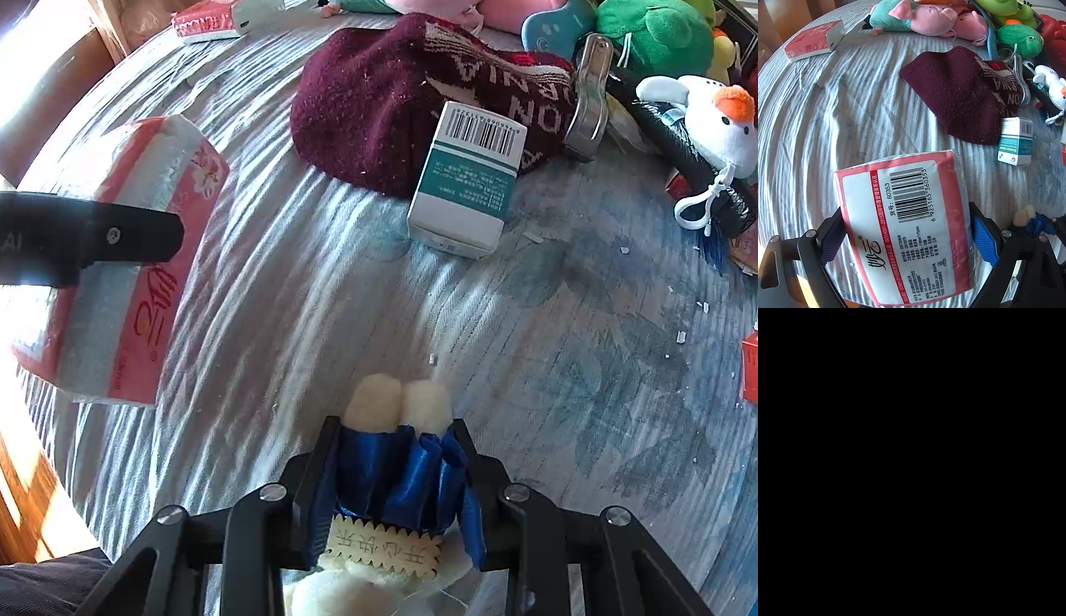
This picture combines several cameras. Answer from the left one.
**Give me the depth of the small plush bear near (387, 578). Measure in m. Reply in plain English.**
The distance between the lens and the small plush bear near (387, 578) is 0.082 m.

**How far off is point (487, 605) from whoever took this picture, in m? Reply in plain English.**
Point (487, 605) appears at a camera distance of 0.101 m.

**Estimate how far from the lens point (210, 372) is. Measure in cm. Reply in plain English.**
Looking through the camera, point (210, 372) is about 14.7 cm away.

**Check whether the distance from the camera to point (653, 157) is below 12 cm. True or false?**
False

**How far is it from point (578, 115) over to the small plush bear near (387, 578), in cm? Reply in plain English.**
Point (578, 115) and the small plush bear near (387, 578) are 23.3 cm apart.

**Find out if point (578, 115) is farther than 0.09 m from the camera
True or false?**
True

